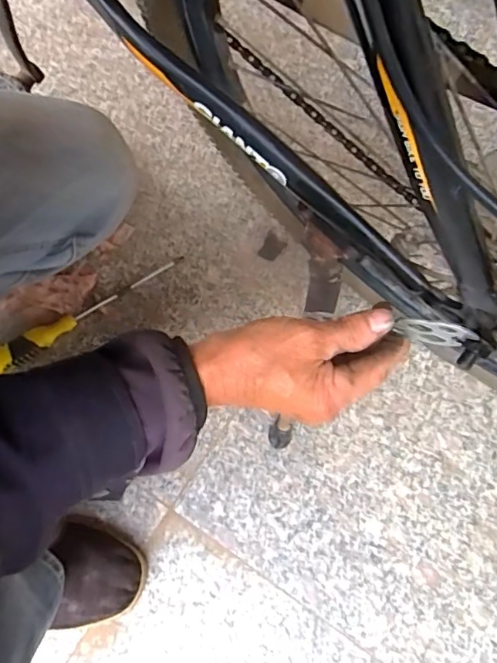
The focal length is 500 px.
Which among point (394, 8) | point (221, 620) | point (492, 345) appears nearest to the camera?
point (394, 8)

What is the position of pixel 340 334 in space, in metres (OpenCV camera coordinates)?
(0.059, 0.002, 0.317)

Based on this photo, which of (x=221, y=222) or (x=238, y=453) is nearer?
(x=238, y=453)

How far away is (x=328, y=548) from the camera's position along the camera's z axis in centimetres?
54.3

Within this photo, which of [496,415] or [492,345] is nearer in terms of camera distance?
[492,345]

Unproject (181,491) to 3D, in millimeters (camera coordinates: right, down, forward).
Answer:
(-74, 177, 552)

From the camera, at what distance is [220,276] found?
60.4 cm

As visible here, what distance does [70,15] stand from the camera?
2.227 feet

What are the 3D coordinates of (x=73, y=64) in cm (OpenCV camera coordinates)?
(-23.4, -35.7, 66.5)

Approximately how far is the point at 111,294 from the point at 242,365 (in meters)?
0.336

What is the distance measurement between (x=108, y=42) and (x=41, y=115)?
1.086ft

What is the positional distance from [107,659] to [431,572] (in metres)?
0.354

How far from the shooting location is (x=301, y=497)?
554 mm

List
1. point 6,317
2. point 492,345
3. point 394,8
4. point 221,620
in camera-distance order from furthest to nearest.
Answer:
point 6,317 > point 221,620 > point 492,345 > point 394,8

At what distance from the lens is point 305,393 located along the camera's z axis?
1.008 ft

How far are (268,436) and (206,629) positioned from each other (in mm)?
210

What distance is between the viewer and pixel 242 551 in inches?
21.29

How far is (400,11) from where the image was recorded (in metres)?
0.154

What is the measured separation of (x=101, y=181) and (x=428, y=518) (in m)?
0.483

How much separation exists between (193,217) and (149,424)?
1.252 feet

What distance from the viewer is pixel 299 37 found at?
68.7 centimetres

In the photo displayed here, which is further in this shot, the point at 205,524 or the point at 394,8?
the point at 205,524

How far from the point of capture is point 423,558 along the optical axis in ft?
1.773
